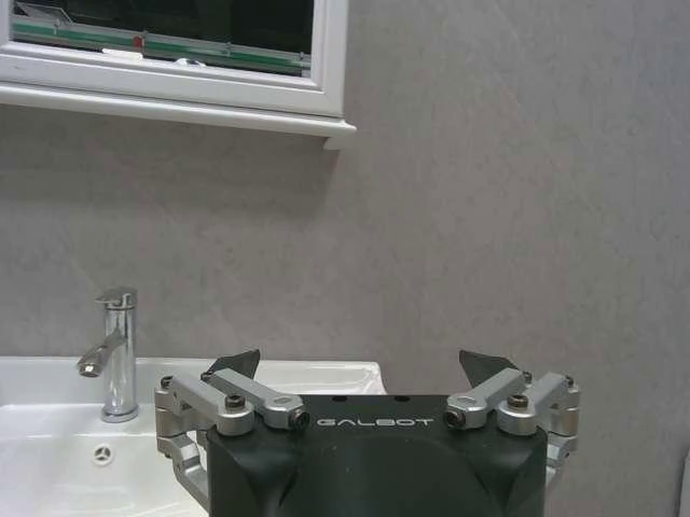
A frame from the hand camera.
closer: pixel 108,320 or pixel 492,144 = Pixel 108,320
depth reading for pixel 537,283 = 0.81 m
pixel 583,125 depth (from camera) = 0.80 m
pixel 684,223 z distance from camera = 0.85 m
pixel 636,413 camera depth = 0.86 m
